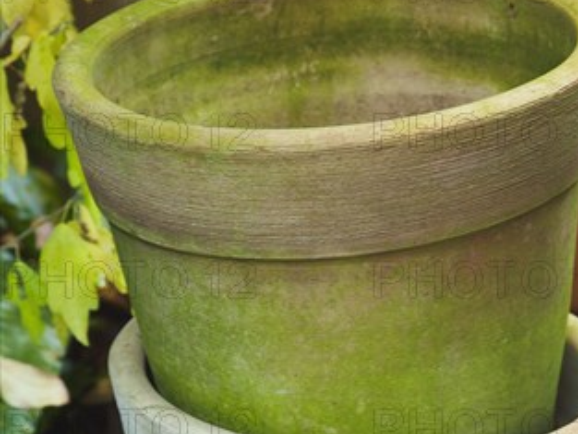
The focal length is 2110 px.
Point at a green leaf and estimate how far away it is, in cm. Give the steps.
Pixel: (71, 277)
Edges: (65, 222), (84, 344)
Apparent size = √((84 − 65)² + (344 − 222)²) = 123 px
Physical size ≈ 6.3 cm
Distance from the camera = focal length × physical size / apparent size = 2110 × 6.3 / 123 = 108.1 cm
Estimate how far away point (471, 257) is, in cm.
94.9
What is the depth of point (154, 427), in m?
1.01
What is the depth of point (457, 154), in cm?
91.5
